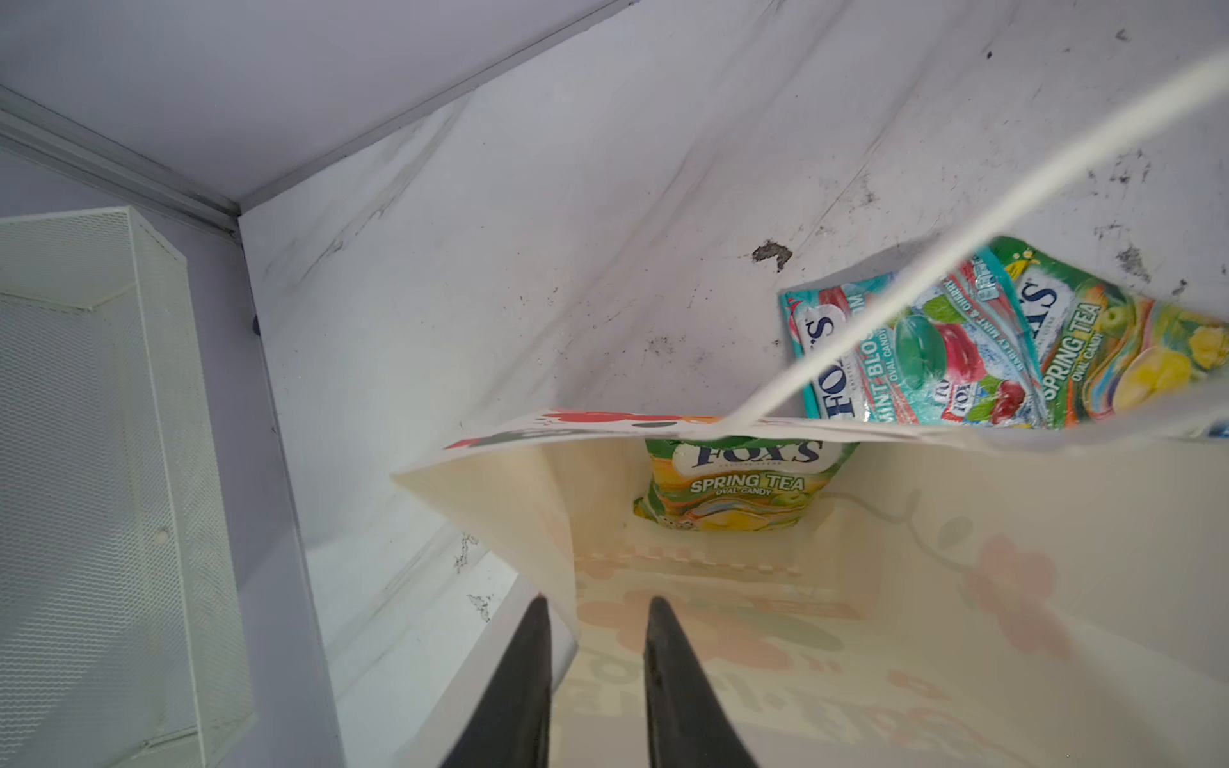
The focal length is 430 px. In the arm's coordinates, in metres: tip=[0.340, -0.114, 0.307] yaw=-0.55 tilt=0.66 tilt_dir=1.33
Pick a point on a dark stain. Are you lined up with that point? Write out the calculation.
Dark stain: pixel (770, 251)
Going straight down, the gripper lands at: (674, 497)
Error right in the picture: about 0.089 m
Error up in the picture: about 0.197 m
Picture right, in the arm's axes = (cos(yaw), sin(yaw)) = (cos(-0.55), sin(-0.55)) = (0.853, -0.523)
Picture up, in the arm's axes = (-sin(yaw), cos(yaw)) = (0.523, 0.853)
Move = error right * picture right + error up * picture up = 0.089 * (0.853, -0.523) + 0.197 * (0.523, 0.853) = (0.179, 0.121) m
Target = tip + move = (0.340, -0.114) + (0.179, 0.121) = (0.519, 0.007) m
Length of the move = sqrt(0.179^2 + 0.121^2) = 0.216 m
Lined up (within 0.02 m)? 0.216 >= 0.02, so no
